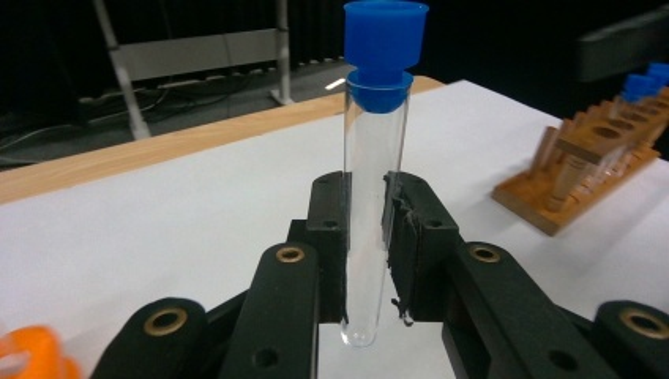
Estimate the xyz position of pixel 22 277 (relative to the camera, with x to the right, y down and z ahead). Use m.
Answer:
(-0.223, 0.062, 0.243)

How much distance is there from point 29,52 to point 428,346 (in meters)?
1.672

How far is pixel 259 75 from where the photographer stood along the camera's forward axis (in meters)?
2.243

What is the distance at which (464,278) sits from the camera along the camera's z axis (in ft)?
0.212

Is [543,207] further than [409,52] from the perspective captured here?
Yes

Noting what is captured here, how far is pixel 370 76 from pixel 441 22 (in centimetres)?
135.4

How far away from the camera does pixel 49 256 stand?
259 mm

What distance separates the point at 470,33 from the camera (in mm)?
1130

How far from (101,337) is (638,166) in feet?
1.752

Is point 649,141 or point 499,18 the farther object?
point 499,18

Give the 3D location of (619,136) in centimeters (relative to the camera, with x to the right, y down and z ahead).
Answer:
(23.9, -4.5, 28.5)

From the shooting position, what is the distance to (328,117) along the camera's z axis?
511mm

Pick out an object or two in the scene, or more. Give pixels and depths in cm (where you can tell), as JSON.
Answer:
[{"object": "wooden rack", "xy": [586, 168]}, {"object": "tube", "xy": [374, 196], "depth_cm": 7.6}]

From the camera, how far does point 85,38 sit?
1.645 metres

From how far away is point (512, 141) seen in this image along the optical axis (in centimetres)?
44.4

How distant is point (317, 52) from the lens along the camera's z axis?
241.1cm

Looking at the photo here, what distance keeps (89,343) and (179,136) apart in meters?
0.291

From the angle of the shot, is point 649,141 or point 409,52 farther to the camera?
point 649,141
